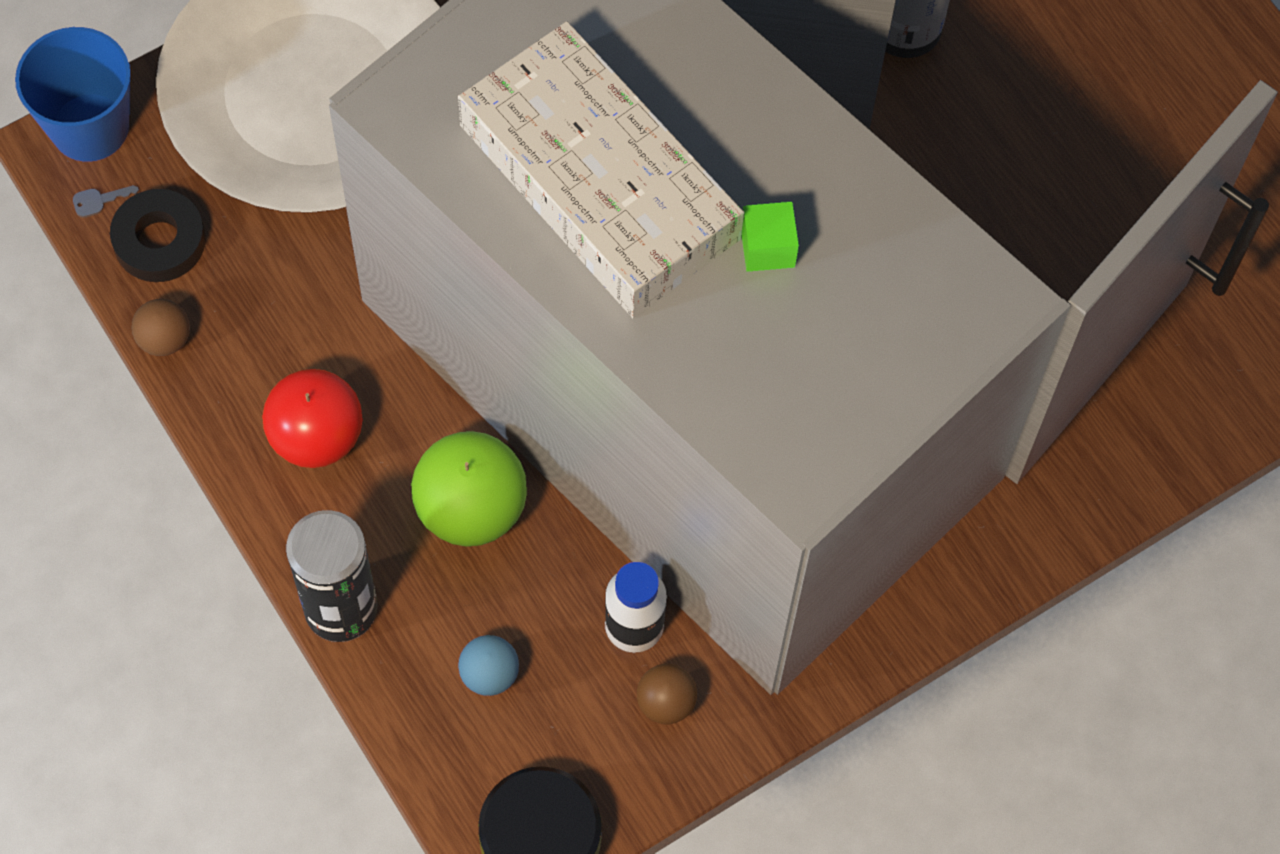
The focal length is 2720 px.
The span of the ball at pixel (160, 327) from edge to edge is 0.04 metres.
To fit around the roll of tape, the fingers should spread 0.07 metres.
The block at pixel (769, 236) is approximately 0.03 metres in width.
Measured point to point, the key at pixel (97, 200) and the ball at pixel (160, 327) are 0.14 metres apart.
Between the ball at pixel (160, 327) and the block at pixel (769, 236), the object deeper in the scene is the ball.
